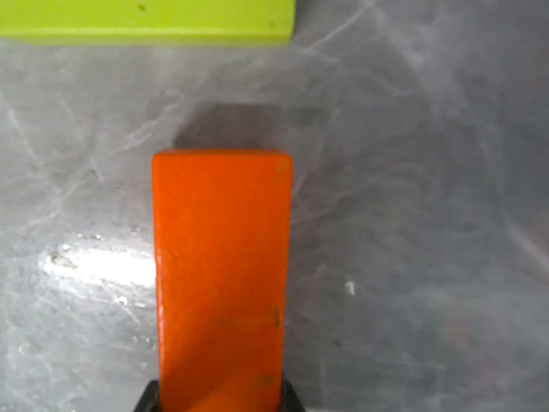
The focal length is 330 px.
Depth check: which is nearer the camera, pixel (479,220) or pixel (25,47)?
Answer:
pixel (25,47)
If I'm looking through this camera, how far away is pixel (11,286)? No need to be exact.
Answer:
9 centimetres
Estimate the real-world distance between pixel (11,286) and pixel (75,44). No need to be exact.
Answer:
7 centimetres
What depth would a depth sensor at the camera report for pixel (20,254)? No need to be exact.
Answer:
8 centimetres
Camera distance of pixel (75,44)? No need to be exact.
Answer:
7 centimetres
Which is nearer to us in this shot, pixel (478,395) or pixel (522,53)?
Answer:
pixel (522,53)
